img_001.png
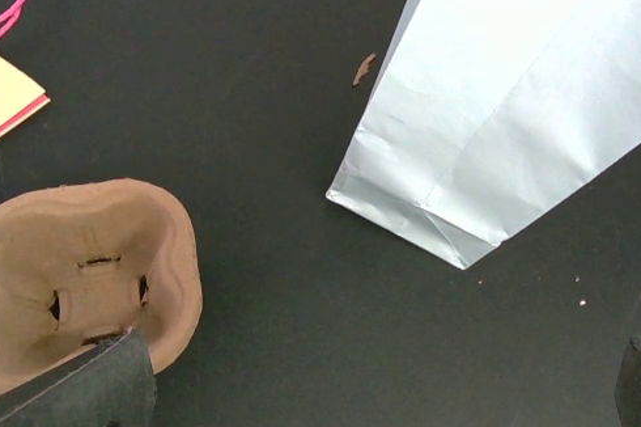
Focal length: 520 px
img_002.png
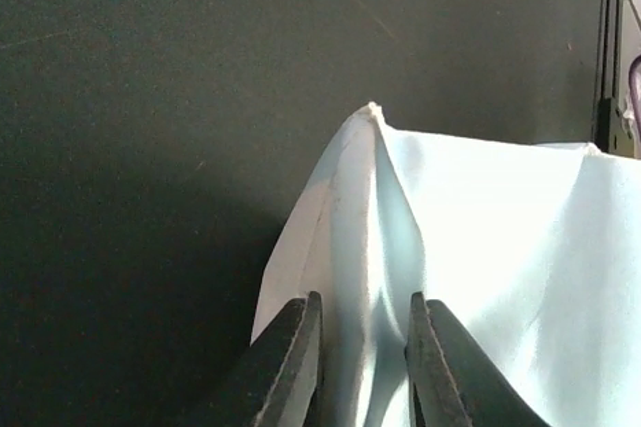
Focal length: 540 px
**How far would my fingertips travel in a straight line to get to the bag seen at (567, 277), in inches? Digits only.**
1.5

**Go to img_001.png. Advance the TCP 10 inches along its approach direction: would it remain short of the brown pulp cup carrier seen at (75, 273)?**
No.

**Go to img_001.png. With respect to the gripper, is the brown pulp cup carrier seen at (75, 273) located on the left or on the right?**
left

